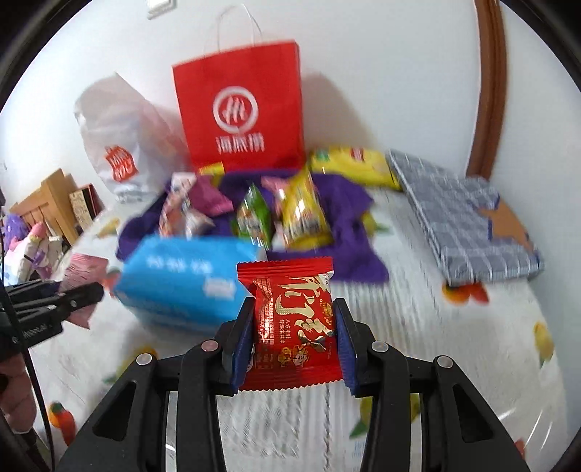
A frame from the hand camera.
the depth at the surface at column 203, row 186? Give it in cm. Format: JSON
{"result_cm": 31.8}
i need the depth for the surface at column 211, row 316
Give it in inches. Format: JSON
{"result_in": 6.3}
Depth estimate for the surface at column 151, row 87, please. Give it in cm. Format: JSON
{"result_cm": 36.9}
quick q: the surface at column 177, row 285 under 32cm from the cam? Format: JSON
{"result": true}
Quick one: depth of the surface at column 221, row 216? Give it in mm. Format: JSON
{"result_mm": 328}
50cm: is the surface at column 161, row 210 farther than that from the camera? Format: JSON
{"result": false}
